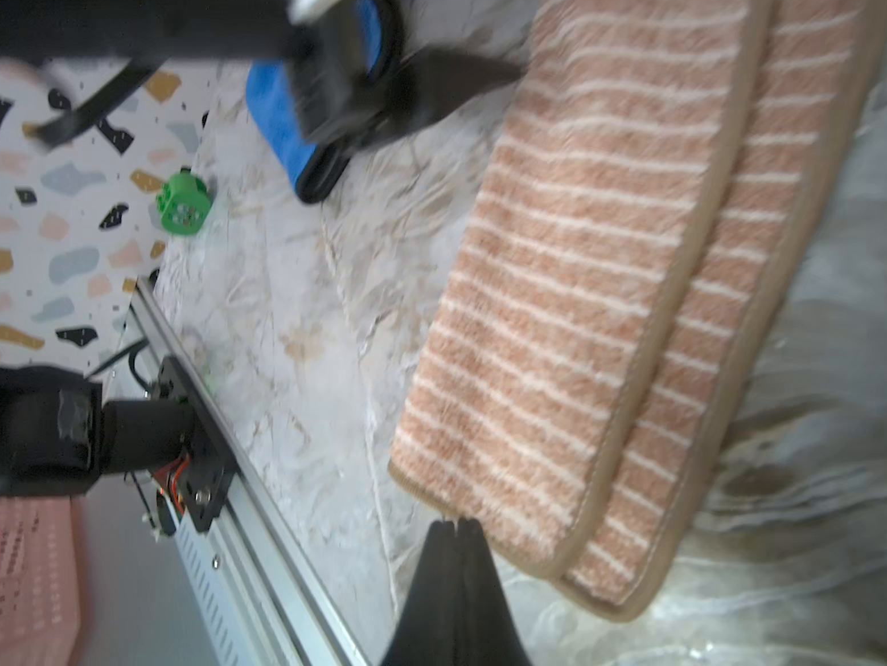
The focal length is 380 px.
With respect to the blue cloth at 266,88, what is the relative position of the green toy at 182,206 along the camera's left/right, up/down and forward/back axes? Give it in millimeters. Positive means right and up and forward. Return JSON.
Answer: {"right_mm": -137, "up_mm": -75, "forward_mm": 86}
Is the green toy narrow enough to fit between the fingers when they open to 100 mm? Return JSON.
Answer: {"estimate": true}
